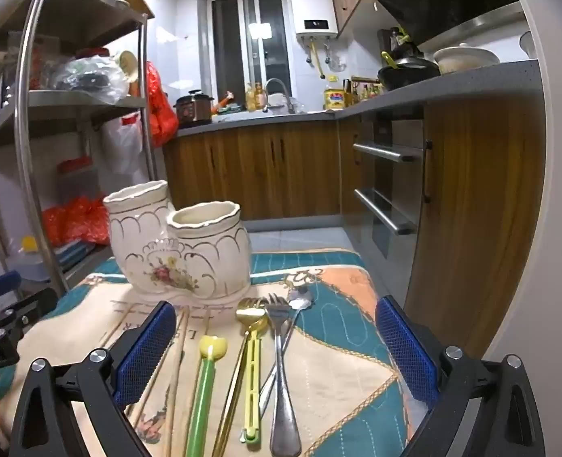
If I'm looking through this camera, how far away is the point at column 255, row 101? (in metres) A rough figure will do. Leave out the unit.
1.94
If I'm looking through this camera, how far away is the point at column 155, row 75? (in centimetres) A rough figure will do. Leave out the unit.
117
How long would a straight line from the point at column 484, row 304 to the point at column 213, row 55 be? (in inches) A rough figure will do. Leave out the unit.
100
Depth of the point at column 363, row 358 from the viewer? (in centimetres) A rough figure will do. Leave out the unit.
17
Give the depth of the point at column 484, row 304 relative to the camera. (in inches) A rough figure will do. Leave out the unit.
12
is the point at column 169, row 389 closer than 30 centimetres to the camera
Yes
